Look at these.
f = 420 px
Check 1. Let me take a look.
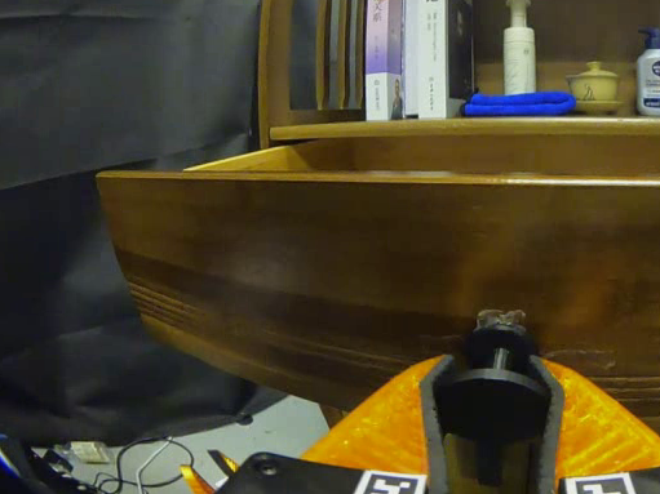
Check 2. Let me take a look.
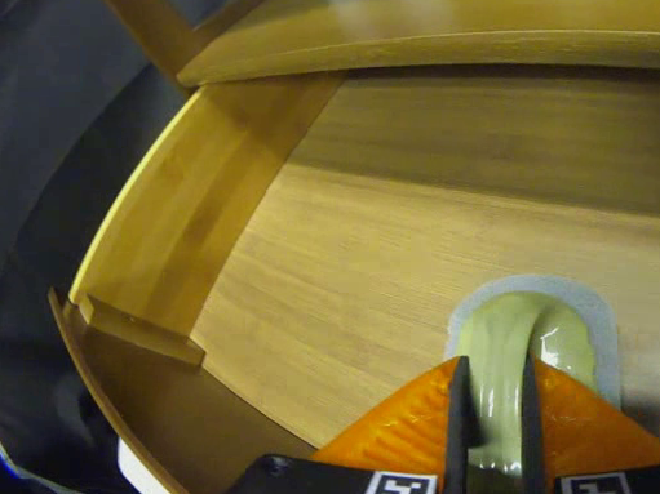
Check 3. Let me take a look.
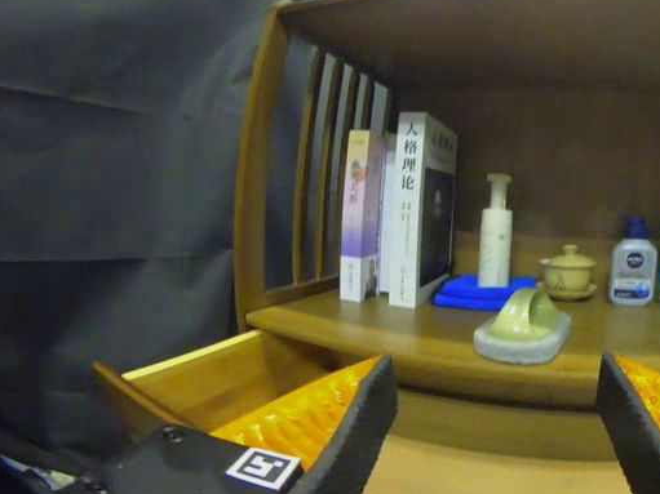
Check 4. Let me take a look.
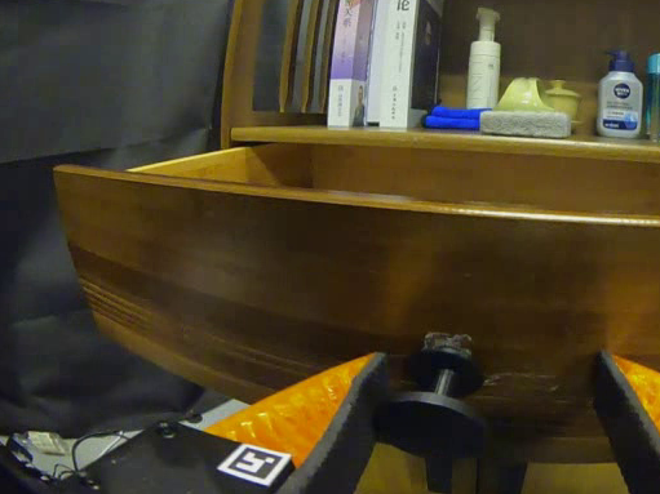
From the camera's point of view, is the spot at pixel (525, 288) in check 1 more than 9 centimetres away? Yes
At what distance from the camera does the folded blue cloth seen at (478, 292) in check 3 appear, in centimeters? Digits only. 49.6
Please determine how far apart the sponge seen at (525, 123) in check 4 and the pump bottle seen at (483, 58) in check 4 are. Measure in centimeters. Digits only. 26.6
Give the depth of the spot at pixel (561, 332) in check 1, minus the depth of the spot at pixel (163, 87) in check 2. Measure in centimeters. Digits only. -63.7
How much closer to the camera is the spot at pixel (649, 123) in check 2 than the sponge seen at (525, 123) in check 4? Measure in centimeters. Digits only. 12.7
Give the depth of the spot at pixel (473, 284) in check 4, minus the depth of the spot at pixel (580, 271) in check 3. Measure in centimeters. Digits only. -34.8
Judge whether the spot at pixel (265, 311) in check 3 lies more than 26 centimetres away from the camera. Yes
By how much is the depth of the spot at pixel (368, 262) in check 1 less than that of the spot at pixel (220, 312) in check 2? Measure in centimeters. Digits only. 12.9
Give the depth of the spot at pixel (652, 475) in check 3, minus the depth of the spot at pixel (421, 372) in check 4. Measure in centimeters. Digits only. -8.0
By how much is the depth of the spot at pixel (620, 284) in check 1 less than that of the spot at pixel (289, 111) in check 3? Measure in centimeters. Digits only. 95.5
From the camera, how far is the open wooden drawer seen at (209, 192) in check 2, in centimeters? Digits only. 31.3
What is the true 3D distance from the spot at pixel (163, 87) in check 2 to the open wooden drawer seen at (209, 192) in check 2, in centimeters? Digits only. 62.7
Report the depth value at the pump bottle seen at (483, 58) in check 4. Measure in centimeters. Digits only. 48.3
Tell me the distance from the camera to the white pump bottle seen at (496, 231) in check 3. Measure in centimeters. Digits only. 53.0
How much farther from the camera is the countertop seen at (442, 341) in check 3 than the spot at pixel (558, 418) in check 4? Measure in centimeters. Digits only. 25.2
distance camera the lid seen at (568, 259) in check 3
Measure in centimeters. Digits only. 49.5
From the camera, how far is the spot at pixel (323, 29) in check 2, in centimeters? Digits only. 18.5
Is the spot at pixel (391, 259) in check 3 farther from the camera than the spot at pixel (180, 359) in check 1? No
